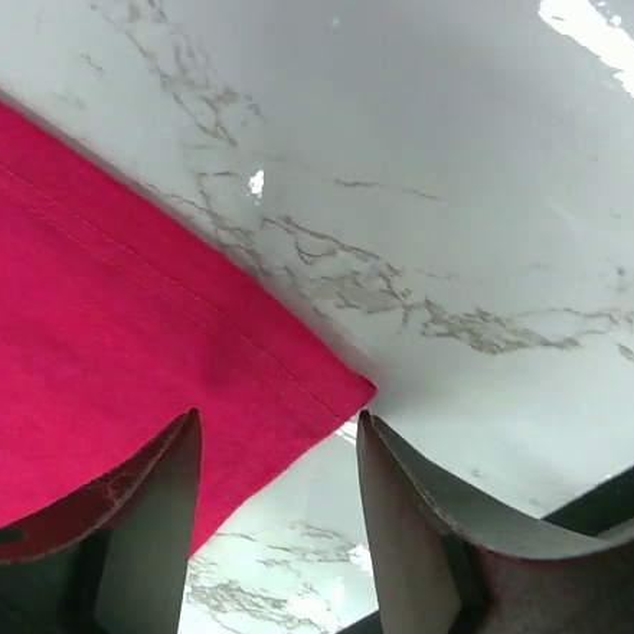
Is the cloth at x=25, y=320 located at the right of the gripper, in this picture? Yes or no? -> No.
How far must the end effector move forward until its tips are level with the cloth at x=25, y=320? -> About 1.2 in.
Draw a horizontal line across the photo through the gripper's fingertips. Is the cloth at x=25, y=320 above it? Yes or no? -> Yes.
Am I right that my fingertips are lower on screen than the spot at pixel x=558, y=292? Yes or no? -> Yes.
